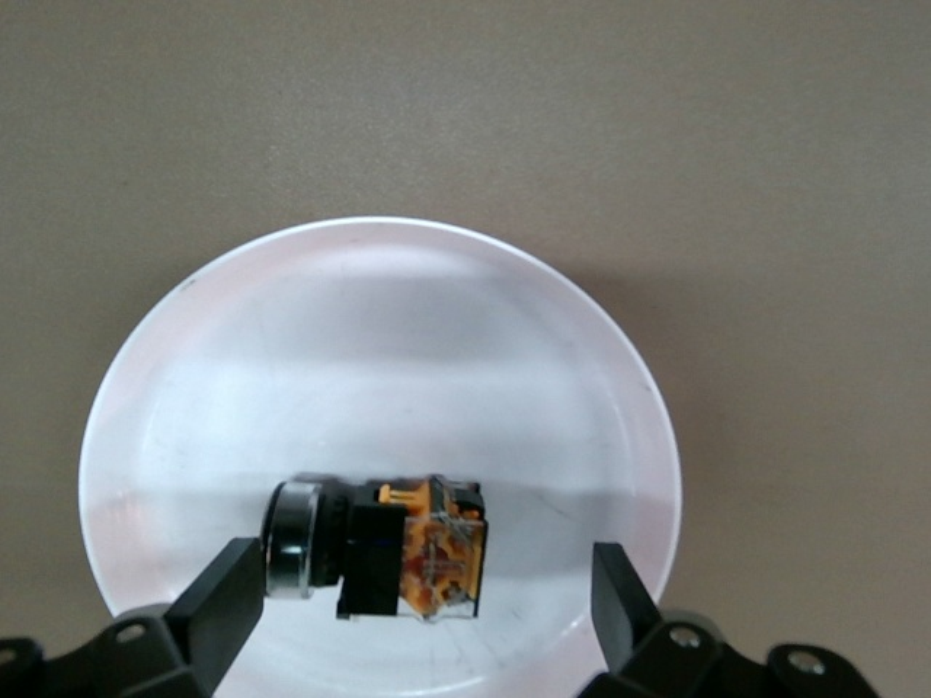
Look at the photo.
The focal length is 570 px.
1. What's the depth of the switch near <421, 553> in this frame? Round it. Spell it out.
seven inches
